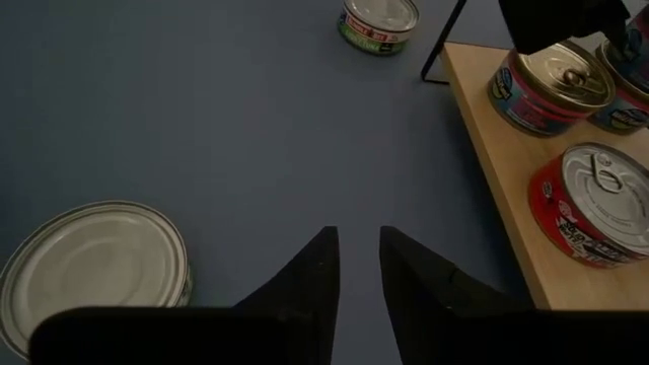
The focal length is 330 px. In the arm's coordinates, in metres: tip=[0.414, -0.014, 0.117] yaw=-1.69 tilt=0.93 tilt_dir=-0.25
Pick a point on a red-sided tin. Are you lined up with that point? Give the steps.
Red-sided tin: at (589, 188)
Spot straight below the gripper: (308, 315)
Error right in the picture ≈ 0.175 m
Error up in the picture ≈ 0.072 m
Picture right, in the arm's axes = (cos(yaw), sin(yaw)) = (cos(-1.69), sin(-1.69)) = (-0.119, -0.993)
Picture up, in the arm's axes = (-sin(yaw), cos(yaw)) = (0.993, -0.119)
Move = error right × picture right + error up × picture up = 0.175 × (-0.119, -0.993) + 0.072 × (0.993, -0.119) = (0.051, -0.182) m
Target = tip + move = (0.414, -0.014) + (0.051, -0.182) = (0.465, -0.196) m
Length of the move = √(0.051² + (-0.182)²) = 0.189 m
Lined up (within 0.02 m)? 0.189 ≥ 0.02, so no
